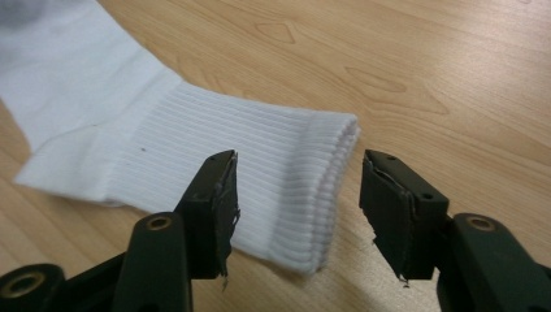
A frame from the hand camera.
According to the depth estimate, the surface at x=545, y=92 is 15.5 centimeters from the camera.
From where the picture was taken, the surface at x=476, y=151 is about 14.1 centimeters away.
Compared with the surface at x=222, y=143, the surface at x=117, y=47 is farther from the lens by 4.2 centimeters.
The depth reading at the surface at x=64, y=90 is 17.1 centimeters.
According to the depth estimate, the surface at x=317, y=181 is 11.9 centimeters from the camera.
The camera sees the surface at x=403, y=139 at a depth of 14.6 centimeters.
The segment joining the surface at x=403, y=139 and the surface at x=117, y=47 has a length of 18.3 centimeters.
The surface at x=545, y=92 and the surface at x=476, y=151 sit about 5.9 centimeters from each other.
